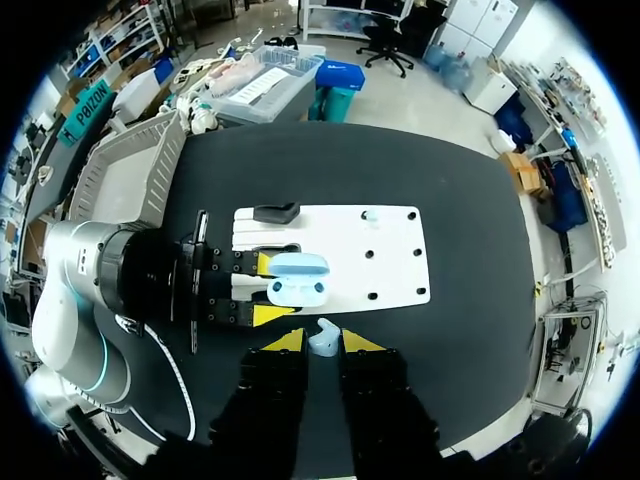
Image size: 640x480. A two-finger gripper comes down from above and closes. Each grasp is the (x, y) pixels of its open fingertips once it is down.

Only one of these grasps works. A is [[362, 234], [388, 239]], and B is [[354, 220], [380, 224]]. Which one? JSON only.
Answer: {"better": "B", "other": "misses"}

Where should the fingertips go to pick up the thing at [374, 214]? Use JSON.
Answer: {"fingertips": [[356, 209], [379, 227]]}

